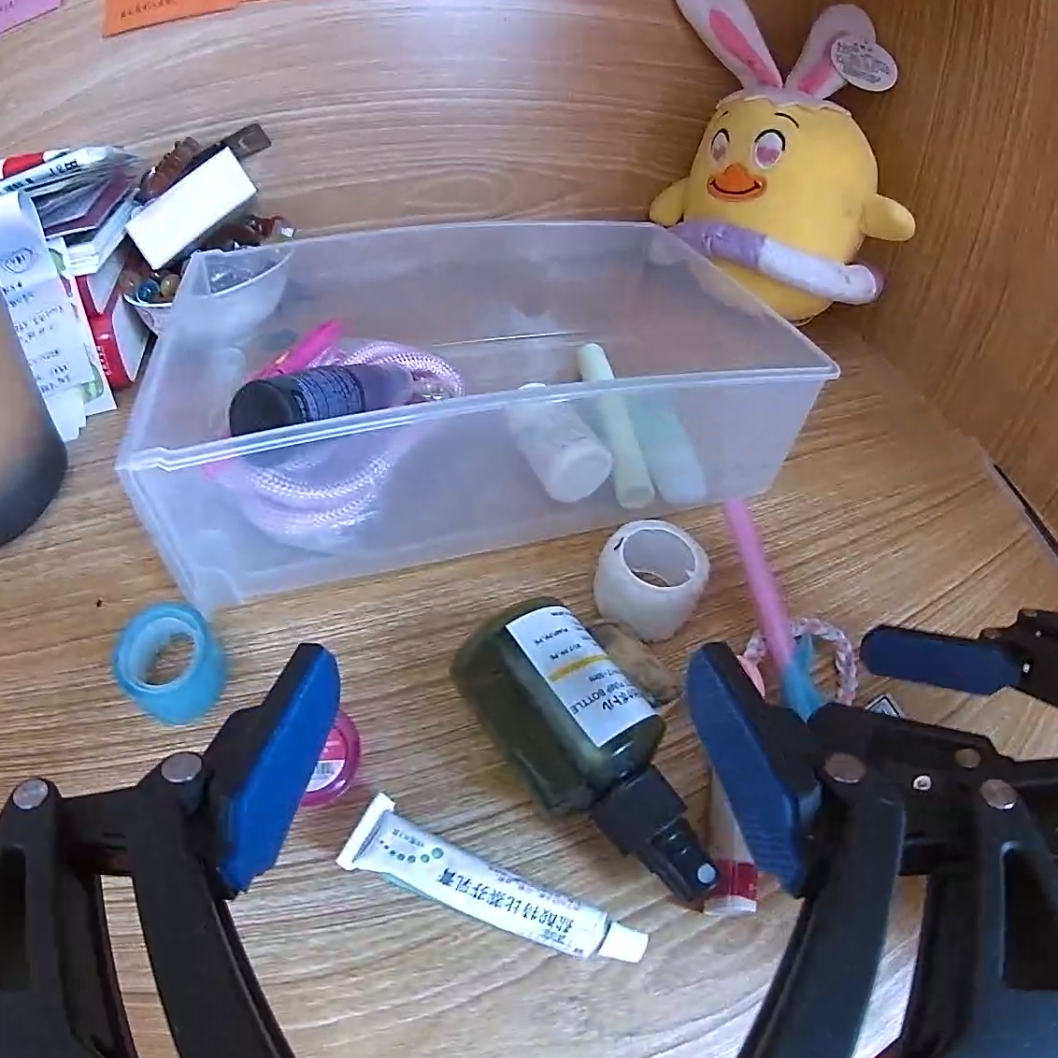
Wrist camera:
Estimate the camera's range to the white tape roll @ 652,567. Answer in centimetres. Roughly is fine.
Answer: 21
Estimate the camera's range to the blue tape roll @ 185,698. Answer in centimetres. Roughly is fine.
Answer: 15
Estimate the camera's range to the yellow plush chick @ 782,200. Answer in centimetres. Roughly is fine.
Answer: 30
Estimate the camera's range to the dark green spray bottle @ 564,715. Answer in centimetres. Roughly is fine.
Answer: 13
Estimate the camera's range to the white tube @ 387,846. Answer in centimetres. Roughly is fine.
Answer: 13
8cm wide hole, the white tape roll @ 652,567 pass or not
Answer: Yep
